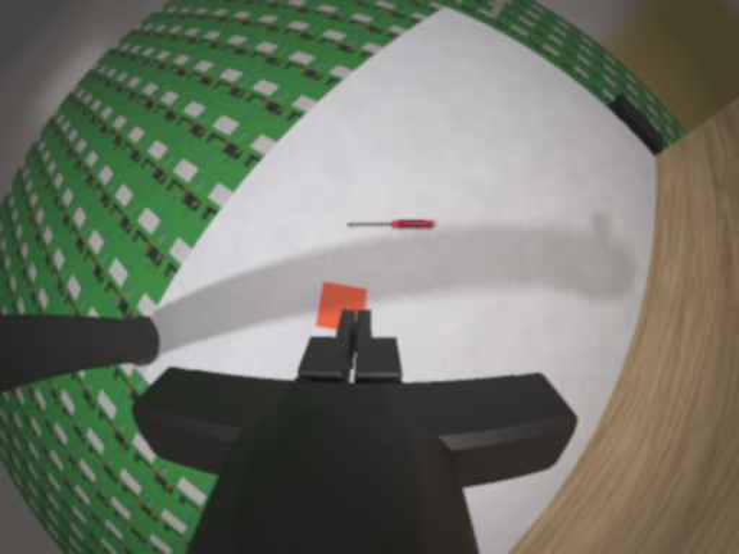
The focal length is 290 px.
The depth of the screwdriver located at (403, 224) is 433 mm.
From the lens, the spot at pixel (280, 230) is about 437 mm away.
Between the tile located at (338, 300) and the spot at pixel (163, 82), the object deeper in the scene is the spot at pixel (163, 82).
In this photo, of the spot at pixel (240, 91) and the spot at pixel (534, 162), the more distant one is the spot at pixel (240, 91).
